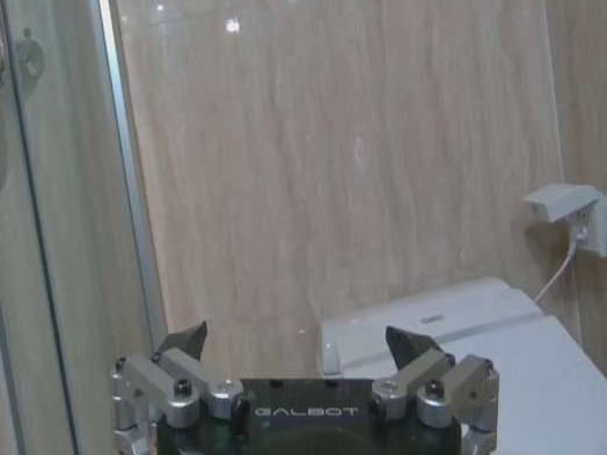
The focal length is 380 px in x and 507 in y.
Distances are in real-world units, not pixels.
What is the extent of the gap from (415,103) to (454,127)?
4.50 inches

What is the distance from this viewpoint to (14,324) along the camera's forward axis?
538mm

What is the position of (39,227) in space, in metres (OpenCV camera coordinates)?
(-0.440, 0.000, 0.599)

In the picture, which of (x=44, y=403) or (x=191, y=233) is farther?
(x=191, y=233)

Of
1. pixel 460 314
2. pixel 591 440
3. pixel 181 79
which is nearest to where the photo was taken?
pixel 591 440

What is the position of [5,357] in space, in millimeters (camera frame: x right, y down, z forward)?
(-438, 143, 527)

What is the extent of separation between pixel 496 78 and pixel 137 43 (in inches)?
36.64

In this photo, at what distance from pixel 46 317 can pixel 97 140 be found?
355 millimetres

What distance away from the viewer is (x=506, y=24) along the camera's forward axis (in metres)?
0.99

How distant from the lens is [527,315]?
71.3cm

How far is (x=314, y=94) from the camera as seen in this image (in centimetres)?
96.4

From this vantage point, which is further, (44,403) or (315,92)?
(315,92)

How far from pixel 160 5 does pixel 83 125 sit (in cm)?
32.7

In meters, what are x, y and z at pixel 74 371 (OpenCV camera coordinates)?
(-0.393, 0.185, 0.623)

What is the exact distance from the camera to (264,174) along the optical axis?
0.96 m

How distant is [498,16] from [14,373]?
46.51 inches

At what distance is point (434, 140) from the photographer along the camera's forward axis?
3.257 ft

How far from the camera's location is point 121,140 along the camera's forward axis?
0.91 meters

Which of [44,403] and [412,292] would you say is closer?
[44,403]

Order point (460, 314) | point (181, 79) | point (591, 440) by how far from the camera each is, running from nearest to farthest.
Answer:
point (591, 440), point (460, 314), point (181, 79)

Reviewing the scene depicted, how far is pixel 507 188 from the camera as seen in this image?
101.2 cm

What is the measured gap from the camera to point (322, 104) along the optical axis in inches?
38.05

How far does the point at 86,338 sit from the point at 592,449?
0.81 metres
